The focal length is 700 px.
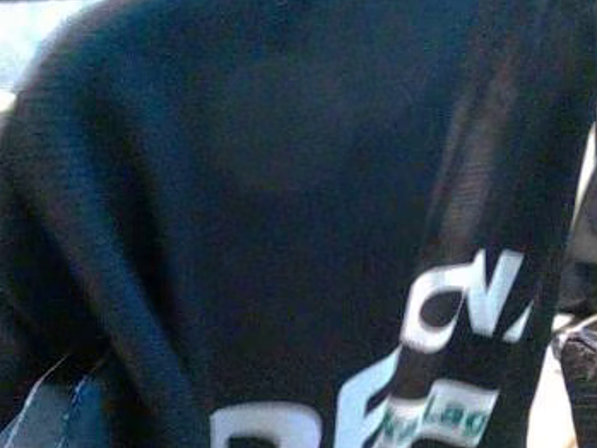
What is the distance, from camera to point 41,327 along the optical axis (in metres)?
0.091

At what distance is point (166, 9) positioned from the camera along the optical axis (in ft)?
0.289

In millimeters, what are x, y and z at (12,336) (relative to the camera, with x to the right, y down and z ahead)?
(-39, 15, 93)

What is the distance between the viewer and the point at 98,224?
84mm

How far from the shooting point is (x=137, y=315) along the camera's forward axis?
8.8 cm

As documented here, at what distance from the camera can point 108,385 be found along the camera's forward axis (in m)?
0.088

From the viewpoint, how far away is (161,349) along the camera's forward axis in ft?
0.296

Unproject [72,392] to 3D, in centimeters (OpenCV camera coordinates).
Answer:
(-2.7, 2.0, 8.2)

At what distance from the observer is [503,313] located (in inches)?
11.24

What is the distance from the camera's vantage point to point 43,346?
0.093 m

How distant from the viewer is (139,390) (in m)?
0.085

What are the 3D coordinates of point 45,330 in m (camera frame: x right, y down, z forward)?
(-0.034, 0.014, 0.091)
